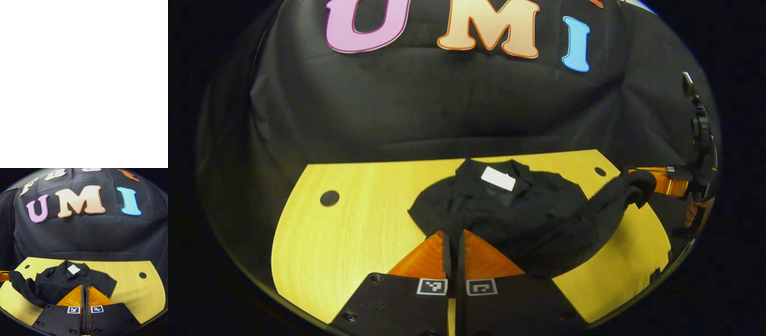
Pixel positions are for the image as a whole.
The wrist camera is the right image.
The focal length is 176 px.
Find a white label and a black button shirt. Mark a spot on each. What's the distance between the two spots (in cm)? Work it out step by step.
White label: pixel (498, 179), depth ≈ 44.6 cm
Black button shirt: pixel (524, 213), depth ≈ 33.7 cm
Offset in the image plane ≈ 8.0 cm
Depth offset = 44.6 - 33.7 = 10.9 cm
Total distance = √(offset in the image plane² + depth offset²) = √(8.0² + 10.9²) = 13.5 cm
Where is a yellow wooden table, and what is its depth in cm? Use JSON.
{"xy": [351, 229], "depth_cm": 26.2}
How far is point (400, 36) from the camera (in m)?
0.37
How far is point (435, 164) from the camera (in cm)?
46.8
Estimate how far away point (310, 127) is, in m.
0.48
